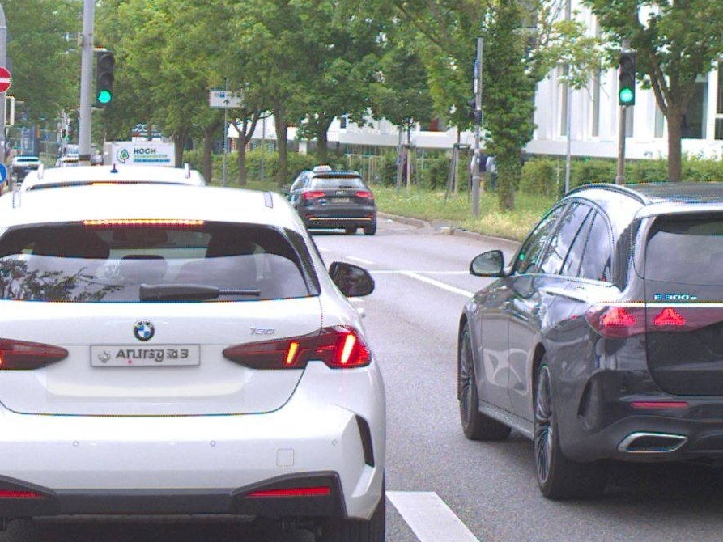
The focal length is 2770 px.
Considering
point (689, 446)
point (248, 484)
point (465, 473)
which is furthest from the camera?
point (465, 473)

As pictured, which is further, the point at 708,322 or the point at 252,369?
the point at 708,322

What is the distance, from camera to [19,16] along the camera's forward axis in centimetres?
7010

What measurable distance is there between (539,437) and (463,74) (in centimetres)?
6316

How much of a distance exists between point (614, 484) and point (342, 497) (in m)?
2.40

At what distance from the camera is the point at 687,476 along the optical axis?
11.5 m

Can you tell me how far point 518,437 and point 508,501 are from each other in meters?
2.04

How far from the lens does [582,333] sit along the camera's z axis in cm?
1287

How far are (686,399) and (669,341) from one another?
11.7 inches

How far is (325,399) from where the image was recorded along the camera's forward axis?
979 cm

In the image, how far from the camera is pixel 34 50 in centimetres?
6711

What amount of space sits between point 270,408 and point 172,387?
36 centimetres

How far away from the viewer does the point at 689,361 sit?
37.8ft

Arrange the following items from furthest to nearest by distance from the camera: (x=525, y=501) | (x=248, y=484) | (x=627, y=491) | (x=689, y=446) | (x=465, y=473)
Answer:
(x=465, y=473), (x=525, y=501), (x=627, y=491), (x=689, y=446), (x=248, y=484)

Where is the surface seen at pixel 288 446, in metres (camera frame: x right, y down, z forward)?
(-0.25, 0.61, 9.71)

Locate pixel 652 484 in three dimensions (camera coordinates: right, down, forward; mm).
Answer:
(1236, 904, 11899)

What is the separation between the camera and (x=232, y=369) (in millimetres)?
9812

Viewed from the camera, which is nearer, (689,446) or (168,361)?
(168,361)

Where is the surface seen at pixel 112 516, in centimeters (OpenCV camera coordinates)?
(-87, 85, 964)

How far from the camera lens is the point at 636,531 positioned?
40.0 ft

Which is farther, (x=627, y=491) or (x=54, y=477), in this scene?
(x=627, y=491)

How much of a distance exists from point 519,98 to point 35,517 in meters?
59.4

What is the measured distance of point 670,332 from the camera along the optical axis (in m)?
11.5
